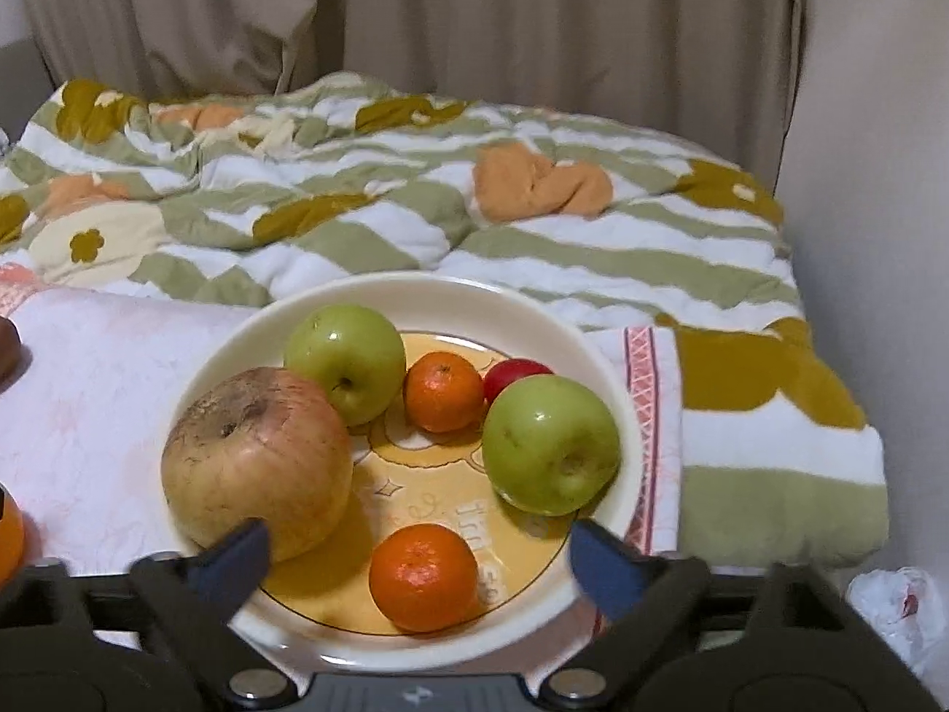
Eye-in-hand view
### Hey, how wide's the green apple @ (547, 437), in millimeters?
About 51 millimeters.

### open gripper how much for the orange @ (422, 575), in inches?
About 1.4 inches.

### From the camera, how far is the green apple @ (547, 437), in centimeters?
About 18.7 centimeters.

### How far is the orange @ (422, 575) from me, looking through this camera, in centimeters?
About 16.9 centimeters.

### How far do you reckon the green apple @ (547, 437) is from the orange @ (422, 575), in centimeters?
About 6.4 centimeters.

